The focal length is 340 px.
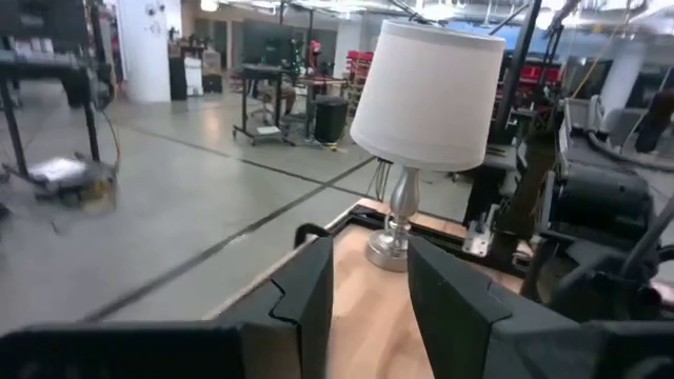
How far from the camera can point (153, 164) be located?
3459 mm

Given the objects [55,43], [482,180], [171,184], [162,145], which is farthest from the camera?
[162,145]

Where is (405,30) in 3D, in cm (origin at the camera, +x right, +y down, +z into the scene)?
(9.9, -24.6, 51.3)

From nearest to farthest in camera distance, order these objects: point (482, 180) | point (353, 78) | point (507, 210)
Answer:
point (507, 210) < point (482, 180) < point (353, 78)

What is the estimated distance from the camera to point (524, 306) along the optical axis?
63 mm

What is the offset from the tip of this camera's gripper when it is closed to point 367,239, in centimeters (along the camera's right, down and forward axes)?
(5.6, 9.6, 73.5)

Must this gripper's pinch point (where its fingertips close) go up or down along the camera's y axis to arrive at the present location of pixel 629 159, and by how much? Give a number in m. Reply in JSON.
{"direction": "up", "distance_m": 0.045}

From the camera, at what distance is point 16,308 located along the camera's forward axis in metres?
1.61

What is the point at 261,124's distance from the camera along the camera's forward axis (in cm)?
491.5

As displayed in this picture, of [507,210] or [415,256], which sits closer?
[415,256]

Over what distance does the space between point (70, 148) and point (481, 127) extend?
400.9 cm

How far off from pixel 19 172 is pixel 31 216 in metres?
0.47

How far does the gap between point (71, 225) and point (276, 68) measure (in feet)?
9.82

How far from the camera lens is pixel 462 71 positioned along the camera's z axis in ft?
1.70

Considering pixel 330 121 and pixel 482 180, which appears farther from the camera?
pixel 330 121

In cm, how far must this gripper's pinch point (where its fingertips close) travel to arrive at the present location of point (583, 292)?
19.6

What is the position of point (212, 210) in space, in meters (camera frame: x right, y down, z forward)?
(-1.032, 0.140, 2.749)

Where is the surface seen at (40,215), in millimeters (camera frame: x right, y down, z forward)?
(-2115, 159, 2381)

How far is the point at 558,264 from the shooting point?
25.7 centimetres

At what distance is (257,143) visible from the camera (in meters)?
4.57

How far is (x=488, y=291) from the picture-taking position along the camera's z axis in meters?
0.07

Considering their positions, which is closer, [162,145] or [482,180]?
[482,180]

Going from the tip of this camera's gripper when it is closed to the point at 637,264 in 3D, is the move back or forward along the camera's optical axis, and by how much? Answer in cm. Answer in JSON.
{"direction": "forward", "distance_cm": 9.4}

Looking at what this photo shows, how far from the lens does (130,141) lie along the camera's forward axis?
4.06m

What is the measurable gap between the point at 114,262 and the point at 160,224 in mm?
486

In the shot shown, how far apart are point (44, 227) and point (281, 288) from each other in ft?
9.60

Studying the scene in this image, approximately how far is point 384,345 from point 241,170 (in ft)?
10.89
